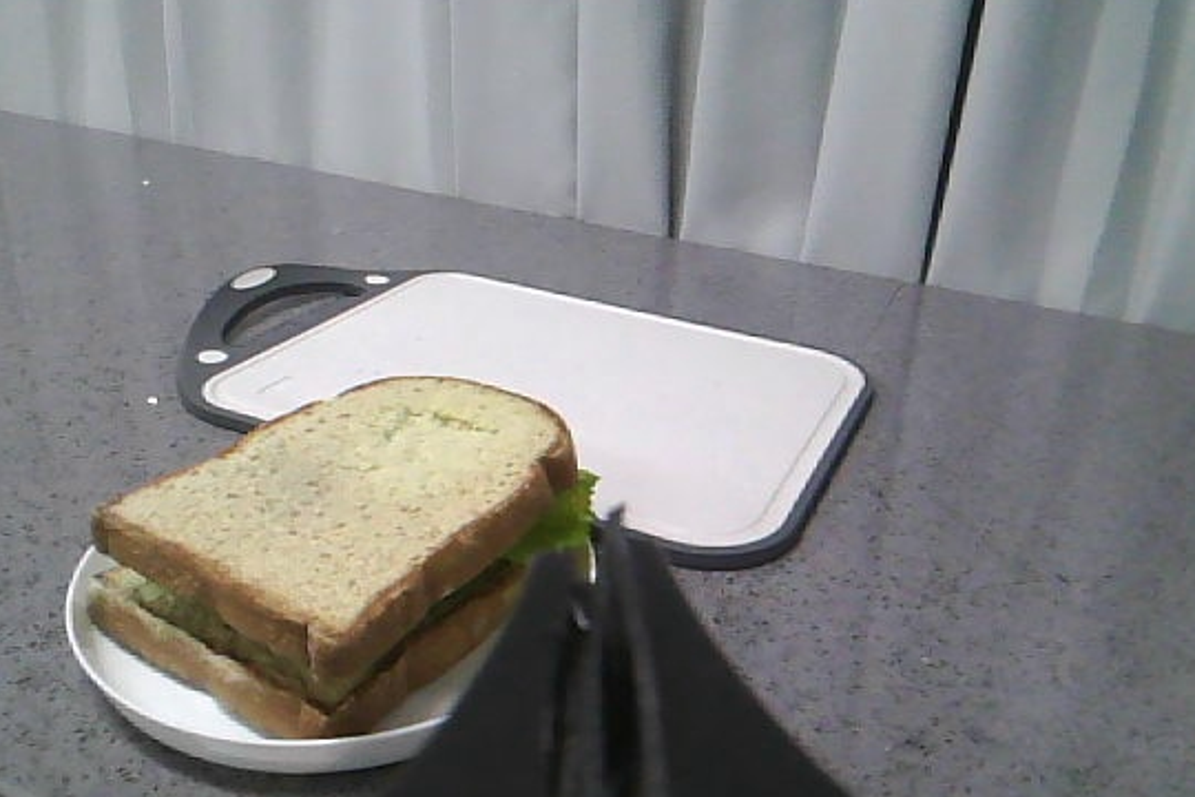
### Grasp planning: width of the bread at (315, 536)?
~15.6 centimetres

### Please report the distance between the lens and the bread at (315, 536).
~34.1 centimetres

